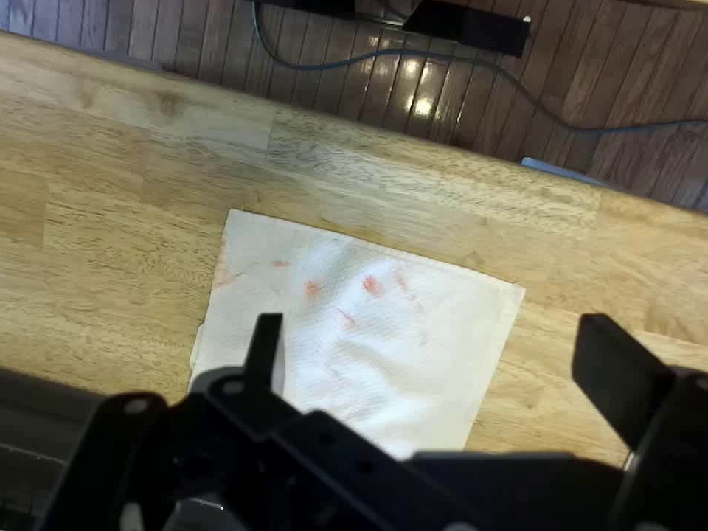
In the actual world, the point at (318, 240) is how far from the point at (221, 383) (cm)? roughly 36.1 cm
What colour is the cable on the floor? Dark grey or black
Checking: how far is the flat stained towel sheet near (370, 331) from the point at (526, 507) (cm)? roughly 41.3 cm
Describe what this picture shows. A black gripper is over a light wooden table where a white paper towel with reddish-orange stains lies flat, with a dark plank floor and a cable beyond the table's edge.
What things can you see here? Stained paper towel, wooden table, cable, plank floor, black gripper
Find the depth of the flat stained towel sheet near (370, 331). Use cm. roughly 49.9 cm
